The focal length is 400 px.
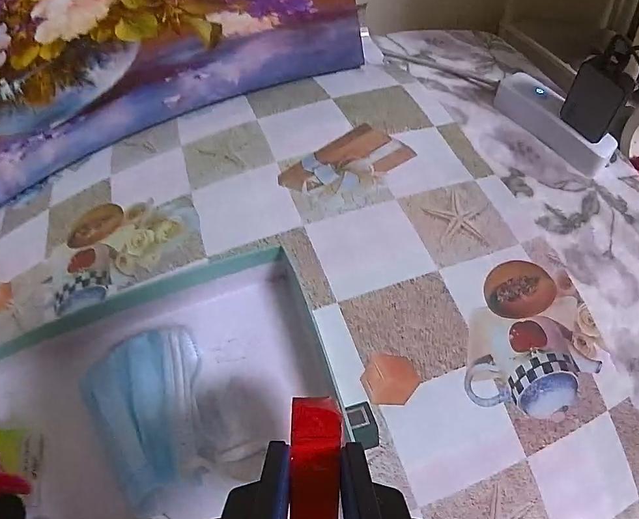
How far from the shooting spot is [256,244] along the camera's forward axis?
0.850ft

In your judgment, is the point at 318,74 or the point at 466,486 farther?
the point at 318,74

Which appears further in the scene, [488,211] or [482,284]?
[488,211]

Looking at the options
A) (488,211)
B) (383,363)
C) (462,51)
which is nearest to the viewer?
(383,363)

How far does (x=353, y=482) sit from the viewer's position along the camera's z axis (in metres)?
0.089

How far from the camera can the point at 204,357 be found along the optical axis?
21.6 cm

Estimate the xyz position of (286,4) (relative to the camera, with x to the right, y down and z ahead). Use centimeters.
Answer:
(-2.7, -23.9, 31.5)

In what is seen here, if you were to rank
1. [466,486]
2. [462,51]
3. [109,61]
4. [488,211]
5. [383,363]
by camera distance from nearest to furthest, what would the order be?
1. [466,486]
2. [383,363]
3. [488,211]
4. [109,61]
5. [462,51]

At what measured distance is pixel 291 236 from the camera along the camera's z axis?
26.1 cm

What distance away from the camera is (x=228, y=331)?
22.4cm

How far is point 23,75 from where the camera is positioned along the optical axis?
0.265m

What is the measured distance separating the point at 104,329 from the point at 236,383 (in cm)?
9.6

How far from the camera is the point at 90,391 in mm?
188

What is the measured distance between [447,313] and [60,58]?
37.7 centimetres

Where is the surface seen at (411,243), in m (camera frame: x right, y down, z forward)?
(0.059, -0.011, 0.253)

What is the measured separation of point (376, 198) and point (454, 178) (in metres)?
0.064

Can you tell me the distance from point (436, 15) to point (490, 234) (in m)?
0.352

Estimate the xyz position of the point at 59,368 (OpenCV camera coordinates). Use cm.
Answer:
(-17.2, 6.3, 21.7)

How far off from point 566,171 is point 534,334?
0.540 ft

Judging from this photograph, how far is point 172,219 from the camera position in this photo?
10.88 inches

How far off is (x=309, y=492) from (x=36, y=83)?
0.390 m

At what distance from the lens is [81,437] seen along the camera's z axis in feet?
0.632

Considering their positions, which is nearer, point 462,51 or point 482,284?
point 482,284
